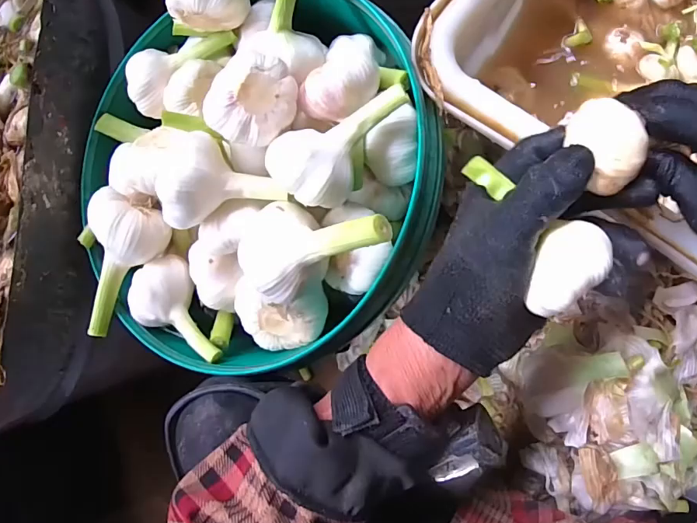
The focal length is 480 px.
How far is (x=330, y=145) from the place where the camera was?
28.2cm

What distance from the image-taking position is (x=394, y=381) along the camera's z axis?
0.740ft

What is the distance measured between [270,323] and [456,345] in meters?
0.170

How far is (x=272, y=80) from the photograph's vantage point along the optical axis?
0.920ft

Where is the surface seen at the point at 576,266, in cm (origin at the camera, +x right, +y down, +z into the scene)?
(10.2, 0.2, 19.8)

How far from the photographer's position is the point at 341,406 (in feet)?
0.748

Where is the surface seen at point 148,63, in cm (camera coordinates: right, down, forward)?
(-17.8, -15.3, 34.7)

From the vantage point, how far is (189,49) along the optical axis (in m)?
0.368

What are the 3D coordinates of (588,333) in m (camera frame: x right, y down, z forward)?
(0.217, 0.068, 0.395)

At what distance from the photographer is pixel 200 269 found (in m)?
0.356

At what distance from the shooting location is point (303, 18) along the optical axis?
1.148ft

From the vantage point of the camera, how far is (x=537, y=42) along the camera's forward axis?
39.4 centimetres

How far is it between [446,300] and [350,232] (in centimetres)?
7.8

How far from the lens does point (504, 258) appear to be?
7.76 inches
